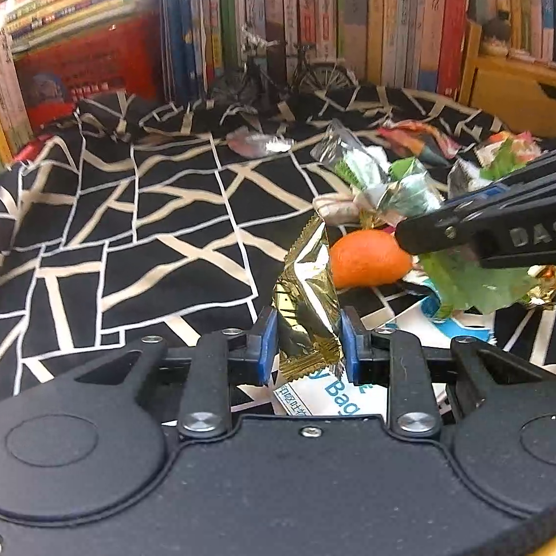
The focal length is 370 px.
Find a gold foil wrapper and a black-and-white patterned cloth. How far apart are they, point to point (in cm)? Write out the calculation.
Gold foil wrapper: at (303, 297), depth: about 15.1 cm
Black-and-white patterned cloth: at (137, 226), depth: about 27.9 cm
Difference in the image plane: about 14.2 cm
Depth difference = 27.9 - 15.1 = 12.8 cm
Total distance = sqrt(difference in the image plane^2 + depth difference^2) = sqrt(14.2^2 + 12.8^2) = 19.1 cm
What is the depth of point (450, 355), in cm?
9.2
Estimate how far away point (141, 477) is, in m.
0.042
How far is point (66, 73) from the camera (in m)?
0.370
